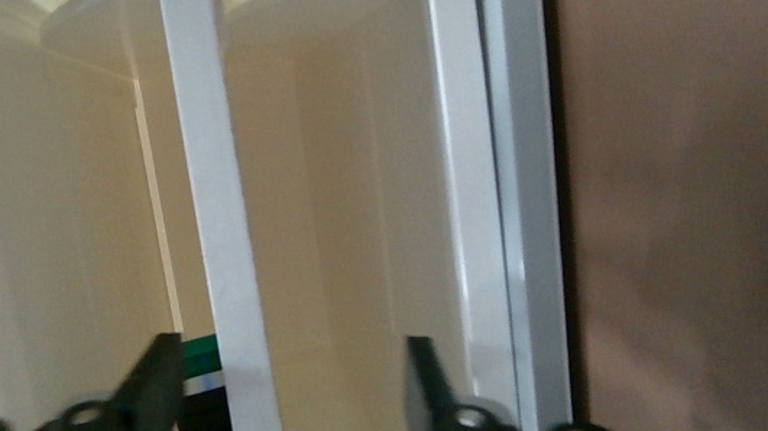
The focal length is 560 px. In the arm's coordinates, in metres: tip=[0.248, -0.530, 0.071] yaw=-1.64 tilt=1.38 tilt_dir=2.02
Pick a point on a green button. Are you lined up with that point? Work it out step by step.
Green button: pixel (201, 362)
Spot straight below the gripper: (537, 328)
Offset right in the image ≈ -0.018 m
Offset up in the image ≈ -0.006 m
Image right, in the arm's axes = (cos(yaw), sin(yaw)) = (cos(-1.64), sin(-1.64)) = (-0.069, -0.998)
Image up, in the arm's axes = (-sin(yaw), cos(yaw)) = (0.998, -0.069)
Move = offset right × image right + offset up × image up = -0.018 × (-0.069, -0.998) + (-0.006) × (0.998, -0.069) = (-0.005, 0.018) m
Target = tip + move = (0.248, -0.530) + (-0.005, 0.018) = (0.243, -0.512) m
Length of the move = √((-0.005)² + 0.018²) = 0.019 m
Lined up (within 0.02 m)? 0.019 < 0.02, so yes
